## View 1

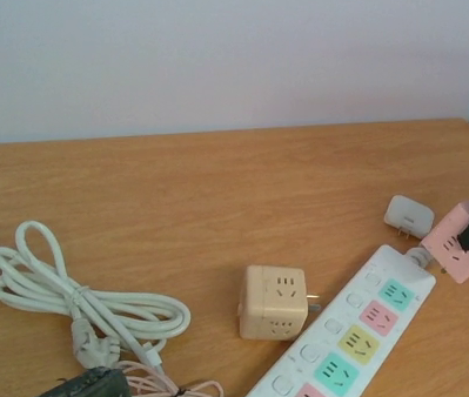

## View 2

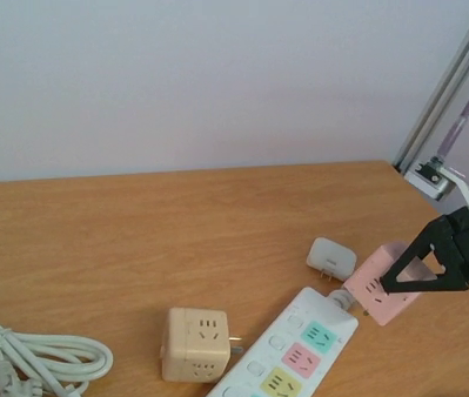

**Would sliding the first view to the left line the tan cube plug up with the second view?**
Yes

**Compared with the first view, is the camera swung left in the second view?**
No

